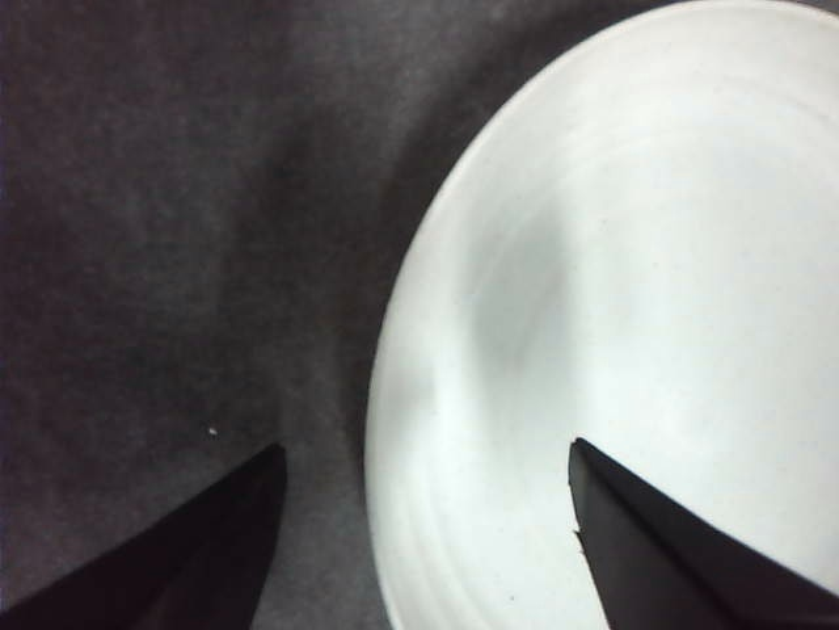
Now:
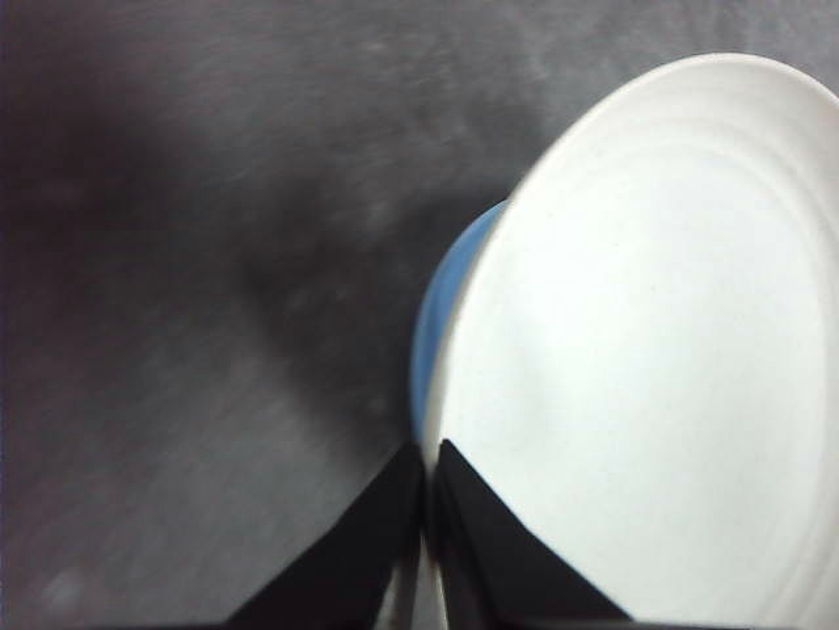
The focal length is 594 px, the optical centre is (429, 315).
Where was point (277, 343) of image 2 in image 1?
out of view
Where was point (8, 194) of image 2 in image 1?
out of view
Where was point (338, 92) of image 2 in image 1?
out of view
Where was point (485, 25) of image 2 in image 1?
out of view
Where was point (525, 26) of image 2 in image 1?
out of view
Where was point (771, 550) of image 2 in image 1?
out of view
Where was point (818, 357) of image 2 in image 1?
out of view
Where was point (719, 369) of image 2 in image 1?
out of view
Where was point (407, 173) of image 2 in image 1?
out of view
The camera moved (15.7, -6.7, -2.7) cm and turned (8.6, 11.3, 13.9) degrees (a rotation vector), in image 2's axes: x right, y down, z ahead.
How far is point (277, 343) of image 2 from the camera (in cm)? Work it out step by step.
Match in image 1: out of view, so can't triangulate
Depth by eye ≈ 24.8 cm
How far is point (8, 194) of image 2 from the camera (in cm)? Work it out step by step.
Match in image 1: out of view, so can't triangulate
Depth by eye ≈ 21.4 cm
